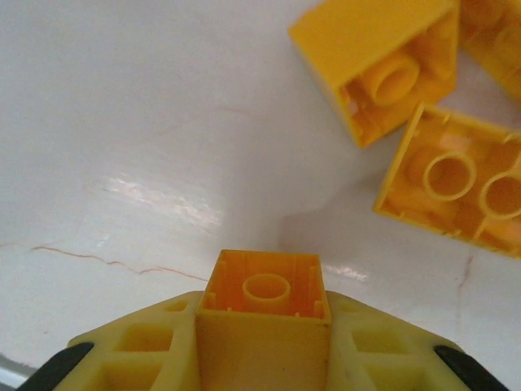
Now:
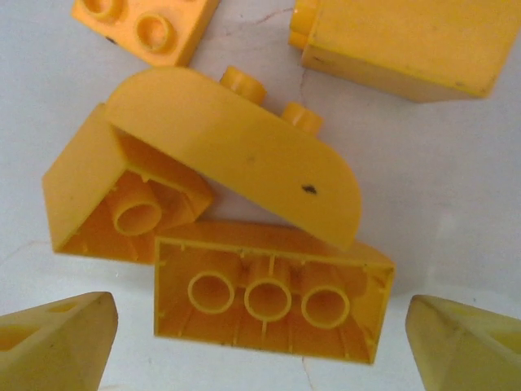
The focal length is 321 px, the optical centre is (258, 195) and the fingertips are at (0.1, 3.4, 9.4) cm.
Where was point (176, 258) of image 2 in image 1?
[429, 131]
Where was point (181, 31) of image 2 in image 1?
out of view
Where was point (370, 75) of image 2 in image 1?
out of view
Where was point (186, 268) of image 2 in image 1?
[434, 146]
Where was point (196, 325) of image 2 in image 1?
[417, 210]
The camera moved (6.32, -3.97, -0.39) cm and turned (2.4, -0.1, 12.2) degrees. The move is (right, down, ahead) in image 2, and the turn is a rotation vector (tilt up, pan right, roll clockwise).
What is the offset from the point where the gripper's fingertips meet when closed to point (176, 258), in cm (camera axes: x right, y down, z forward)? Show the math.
Match in image 1: (429, 131)
Lens distortion: small
Corrected for the turn = (429, 131) rotated by (-2.4, 0.1, -12.2) degrees = (412, 110)
Parallax in x = 412 - 176 = 236 px
Pixels from centre = 412 - 258 = 154 px
Depth = (focal length * move right - pixels from centre * move ahead) / parallax = (321 * 6.32 - 154 * (-0.39)) / 236 = (2028.72 - (-60.06)) / 236 = 2088.78 / 236 = 8.9 cm
Right of the camera = (x - centre x) * depth / focal length = (176 - 258) * 8.9 / 321 = -2.3 cm
Down from the camera = (y - centre y) * depth / focal length = (258 - 195) * 8.9 / 321 = 1.7 cm
From the fingertips = (right, down, depth) - fingertips = (-2.3, 1.7, 8.9) - (0.1, 3.4, 9.4) = (-2.4, -1.7, -0.5) cm
Between the fingers? maybe
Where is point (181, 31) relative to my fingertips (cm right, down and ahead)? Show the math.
Match in image 1: out of view, so can't triangulate
Estimated depth ~ 8.5 cm
Right of the camera = (x - centre x) * depth / focal length = (181 - 258) * 8.5 / 321 = -2.0 cm
Down from the camera = (y - centre y) * depth / focal length = (31 - 195) * 8.5 / 321 = -4.3 cm
From the fingertips = (right, down, depth) - fingertips = (-2.0, -4.3, 8.5) - (0.1, 3.4, 9.4) = (-2.1, -7.7, -0.9) cm
Between the fingers? no
